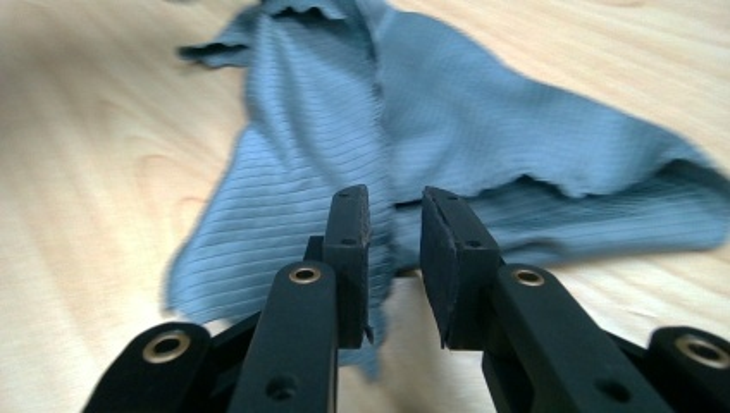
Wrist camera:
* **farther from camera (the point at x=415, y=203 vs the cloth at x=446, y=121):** The cloth at x=446, y=121
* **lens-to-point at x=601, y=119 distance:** 0.127 meters
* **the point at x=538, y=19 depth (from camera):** 0.183 meters
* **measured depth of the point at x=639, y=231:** 0.111 meters
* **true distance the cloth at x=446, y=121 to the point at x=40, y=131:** 0.170 meters
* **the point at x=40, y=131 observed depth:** 0.159 meters
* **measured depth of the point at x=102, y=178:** 0.143 meters
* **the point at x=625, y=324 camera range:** 0.103 meters
